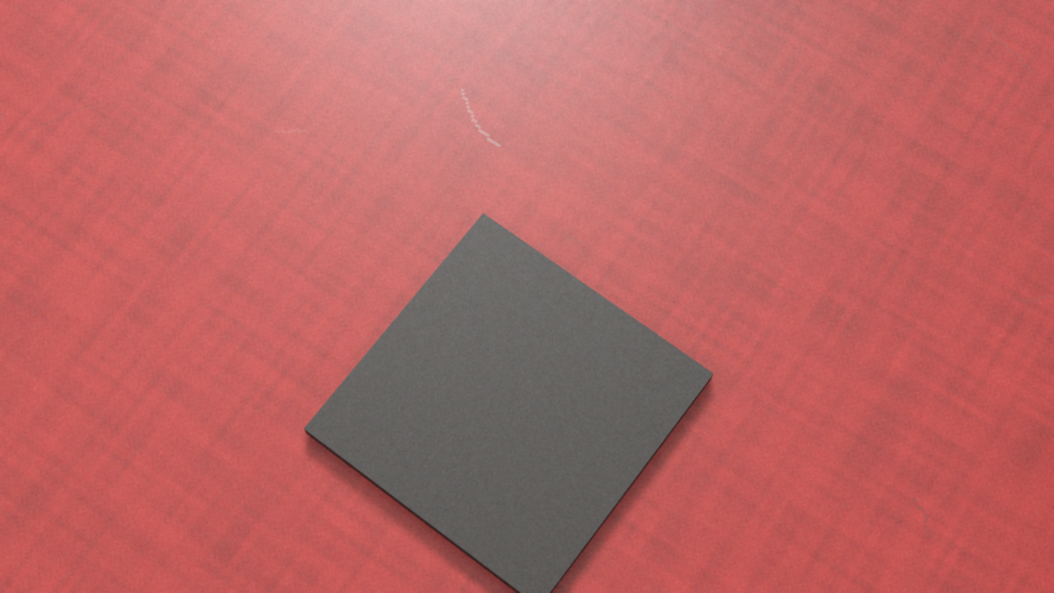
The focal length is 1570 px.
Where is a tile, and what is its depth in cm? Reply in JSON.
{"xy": [510, 408], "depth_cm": 30.5}
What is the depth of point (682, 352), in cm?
30.9
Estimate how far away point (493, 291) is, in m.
0.31
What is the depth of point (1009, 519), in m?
0.30
